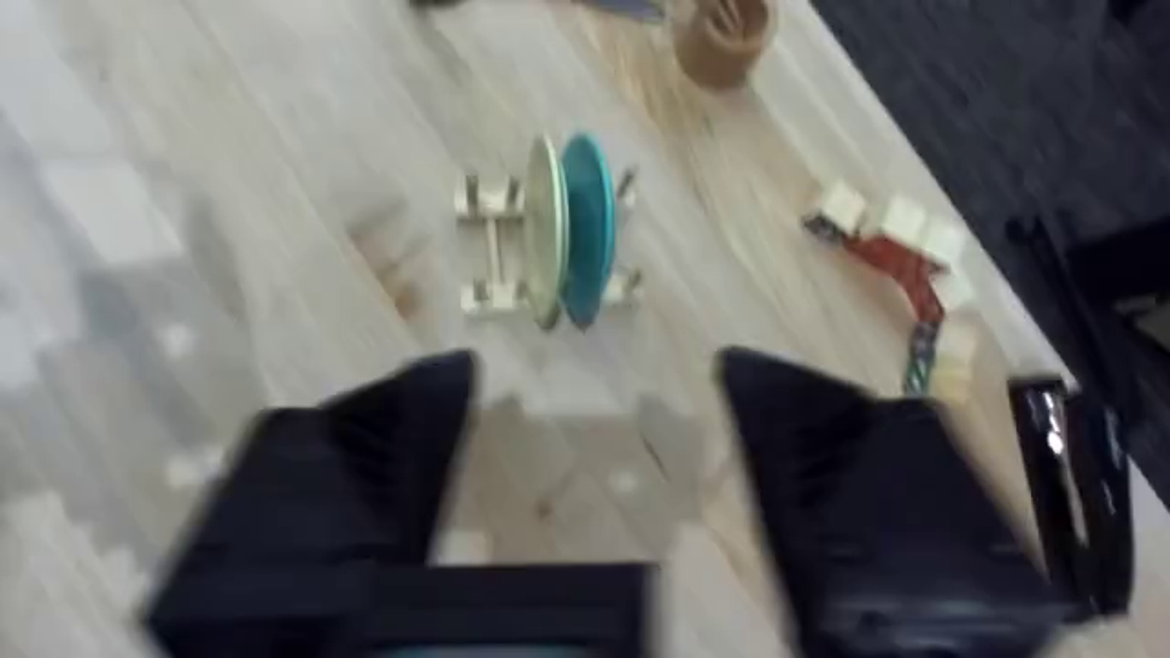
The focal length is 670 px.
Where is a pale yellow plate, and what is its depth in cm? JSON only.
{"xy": [545, 231], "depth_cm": 37.5}
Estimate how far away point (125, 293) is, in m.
0.429
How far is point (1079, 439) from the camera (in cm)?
47.7
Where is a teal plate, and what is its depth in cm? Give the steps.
Location: (585, 223)
Edge pixels: (586, 326), (589, 138)
Apparent size = sqrt((589 - 586)**2 + (326 - 138)**2) = 188 px
Physical size ~ 11.3 cm
Distance from the camera = focal length * physical size / apparent size = 670 * 11.3 / 188 = 40.3 cm
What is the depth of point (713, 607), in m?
0.458
